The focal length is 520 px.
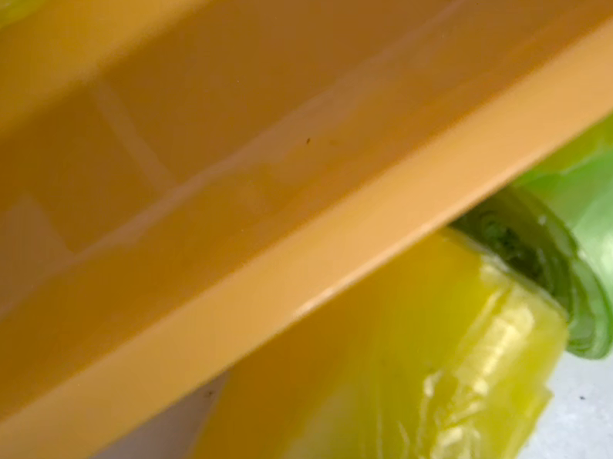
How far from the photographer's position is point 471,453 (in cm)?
8.2

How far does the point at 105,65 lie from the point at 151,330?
0.289 feet

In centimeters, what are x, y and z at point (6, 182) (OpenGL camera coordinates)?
(-6.8, 1.0, -11.8)

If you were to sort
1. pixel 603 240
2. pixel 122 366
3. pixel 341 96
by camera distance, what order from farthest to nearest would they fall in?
pixel 341 96 > pixel 603 240 > pixel 122 366

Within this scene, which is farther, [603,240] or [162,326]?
[603,240]

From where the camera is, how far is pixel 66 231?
0.118m

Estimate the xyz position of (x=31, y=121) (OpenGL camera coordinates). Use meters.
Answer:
(-0.062, 0.023, -0.119)

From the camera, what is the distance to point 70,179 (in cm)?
11.9

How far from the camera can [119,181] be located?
11.9 centimetres

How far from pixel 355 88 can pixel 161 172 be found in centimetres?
4.8

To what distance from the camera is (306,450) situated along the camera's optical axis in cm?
8.0

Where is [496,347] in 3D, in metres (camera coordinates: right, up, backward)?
(0.030, -0.018, -0.081)

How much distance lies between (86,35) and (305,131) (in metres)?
0.053

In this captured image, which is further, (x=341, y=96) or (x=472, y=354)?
(x=341, y=96)

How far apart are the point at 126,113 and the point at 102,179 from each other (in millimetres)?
15

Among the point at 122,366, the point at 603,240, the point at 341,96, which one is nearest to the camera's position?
the point at 122,366

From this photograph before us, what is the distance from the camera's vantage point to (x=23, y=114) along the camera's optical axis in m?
0.119

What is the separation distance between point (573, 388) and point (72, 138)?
0.428 ft

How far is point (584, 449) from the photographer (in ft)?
0.407

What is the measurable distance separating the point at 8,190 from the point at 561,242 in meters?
0.114

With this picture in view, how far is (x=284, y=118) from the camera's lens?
0.121m

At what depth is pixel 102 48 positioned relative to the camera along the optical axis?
0.120 metres
